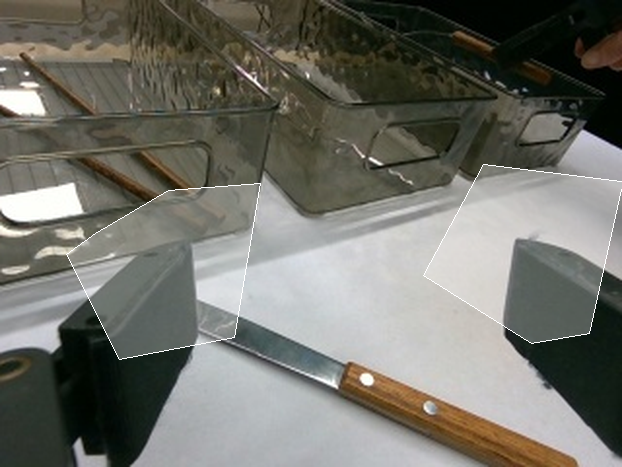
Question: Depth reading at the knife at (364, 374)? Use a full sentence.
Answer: In this image, the depth of the knife at (364, 374) is roughly 0.172 metres.

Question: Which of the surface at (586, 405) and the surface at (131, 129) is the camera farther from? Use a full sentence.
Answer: Checking the surface at (586, 405) against the surface at (131, 129), the farther from the camera turns out to be the surface at (131, 129).

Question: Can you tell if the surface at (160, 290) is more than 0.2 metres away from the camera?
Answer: Nope.

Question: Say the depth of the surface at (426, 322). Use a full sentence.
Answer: The surface at (426, 322) has a depth from the camera of 0.217 metres.

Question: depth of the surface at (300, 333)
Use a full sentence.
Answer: From the look of it, the surface at (300, 333) is 0.194 metres from the camera.

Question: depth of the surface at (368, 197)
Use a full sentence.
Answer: The distance between the lens and the surface at (368, 197) is 0.285 metres.

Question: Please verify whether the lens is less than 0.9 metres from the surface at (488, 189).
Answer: Yep.

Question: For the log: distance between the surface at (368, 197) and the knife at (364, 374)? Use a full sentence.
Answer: The distance from the surface at (368, 197) to the knife at (364, 374) is 0.141 metres.

